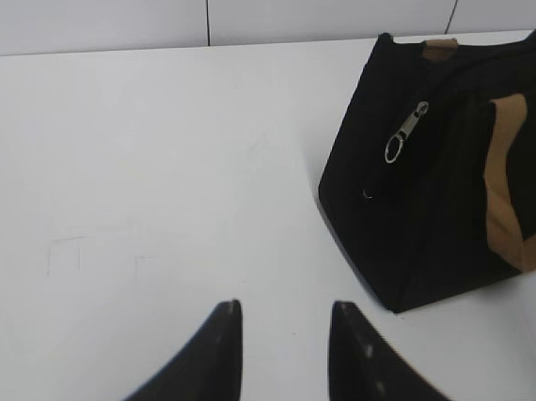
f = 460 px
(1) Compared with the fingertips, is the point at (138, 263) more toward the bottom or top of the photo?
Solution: top
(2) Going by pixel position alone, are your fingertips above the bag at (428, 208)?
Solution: no
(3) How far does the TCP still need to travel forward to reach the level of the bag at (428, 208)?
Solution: 0.204m
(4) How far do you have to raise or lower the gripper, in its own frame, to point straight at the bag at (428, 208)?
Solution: down by 0.038m
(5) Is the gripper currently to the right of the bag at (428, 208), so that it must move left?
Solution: no
